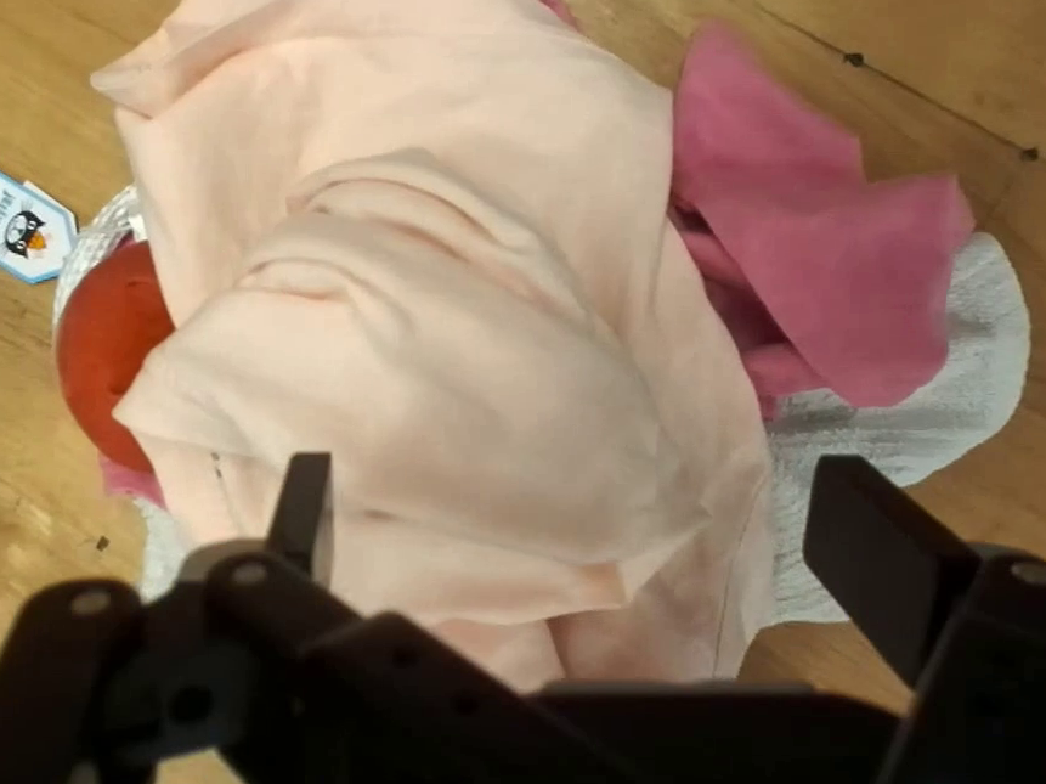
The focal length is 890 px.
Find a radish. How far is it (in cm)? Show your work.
Pixel: (108, 338)
Endpoints: (96, 446), (129, 242)
Apparent size = √((129 - 96)² + (446 - 242)²) = 207 px
Actual size ≈ 7.0 cm
Distance from the camera = focal length × actual size / apparent size = 890 × 7.0 / 207 = 30.1 cm
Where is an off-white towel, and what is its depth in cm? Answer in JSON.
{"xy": [989, 345], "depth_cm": 28.8}
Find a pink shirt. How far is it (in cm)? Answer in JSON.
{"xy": [827, 259], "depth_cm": 23.7}
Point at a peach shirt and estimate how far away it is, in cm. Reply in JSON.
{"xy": [413, 368], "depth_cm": 20.3}
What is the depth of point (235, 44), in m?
0.29
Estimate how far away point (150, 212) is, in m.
0.28
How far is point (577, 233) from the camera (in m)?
0.26
